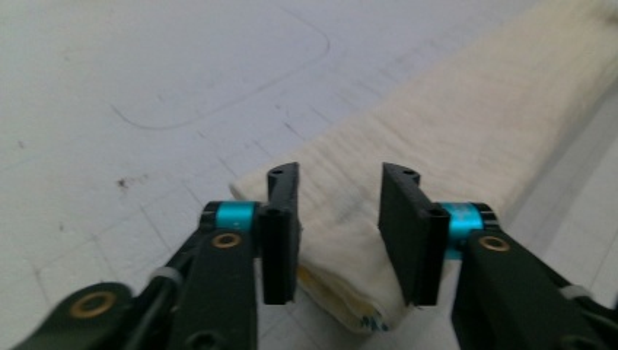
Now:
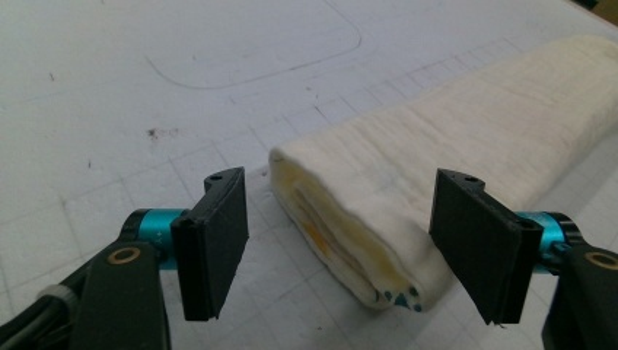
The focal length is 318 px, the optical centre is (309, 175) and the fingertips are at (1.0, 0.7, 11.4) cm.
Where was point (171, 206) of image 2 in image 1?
[145, 256]
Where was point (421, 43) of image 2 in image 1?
[393, 34]
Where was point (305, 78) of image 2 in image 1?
[273, 95]
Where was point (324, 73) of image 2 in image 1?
[293, 87]
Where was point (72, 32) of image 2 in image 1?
[38, 95]
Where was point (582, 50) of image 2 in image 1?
[567, 13]
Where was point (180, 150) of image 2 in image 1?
[150, 196]
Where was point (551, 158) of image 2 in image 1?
[533, 141]
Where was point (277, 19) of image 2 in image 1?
[241, 40]
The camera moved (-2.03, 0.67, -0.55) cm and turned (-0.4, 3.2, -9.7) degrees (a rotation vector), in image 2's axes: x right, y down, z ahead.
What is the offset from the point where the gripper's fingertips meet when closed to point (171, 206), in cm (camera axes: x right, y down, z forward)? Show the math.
In image 1: (145, 256)
Lens distortion: small
Corrected for the turn = (145, 256) rotated by (0.4, -3.2, 9.7) degrees = (111, 225)
Parallax in x = 111 - 171 = -60 px
Pixels from centre = 111 - 309 = -198 px
Depth = (focal length * move right - pixels from centre * move ahead) / parallax = (318 * (-2.03) - (-198) * (-0.55)) / (-60) = (-645.54 - 108.9) / (-60) = -754.44 / (-60) = 12.6 cm
Right of the camera = (x - centre x) * depth / focal length = (171 - 309) * 12.6 / 318 = -5.5 cm
Down from the camera = (y - centre y) * depth / focal length = (206 - 175) * 12.6 / 318 = 1.2 cm
From the fingertips = (right, down, depth) - fingertips = (-5.5, 1.2, 12.6) - (1.0, 0.7, 11.4) = (-6.5, 0.5, 1.2) cm
Between the fingers? no
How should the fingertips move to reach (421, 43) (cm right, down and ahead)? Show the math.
In image 1: (393, 34)
Lens distortion: small
Corrected for the turn = (393, 34) rotated by (0.4, -3.2, 9.7) degrees = (397, 48)
Parallax in x = 397 - 421 = -24 px
Pixels from centre = 397 - 309 = 88 px
Depth = (focal length * move right - pixels from centre * move ahead) / parallax = (318 * (-2.03) - 88 * (-0.55)) / (-24) = (-645.54 - (-48.4)) / (-24) = -597.14 / (-24) = 24.9 cm
Right of the camera = (x - centre x) * depth / focal length = (421 - 309) * 24.9 / 318 = 8.8 cm
Down from the camera = (y - centre y) * depth / focal length = (43 - 175) * 24.9 / 318 = -10.3 cm
From the fingertips = (right, down, depth) - fingertips = (8.8, -10.3, 24.9) - (1.0, 0.7, 11.4) = (7.8, -11.0, 13.5) cm
Between the fingers? no
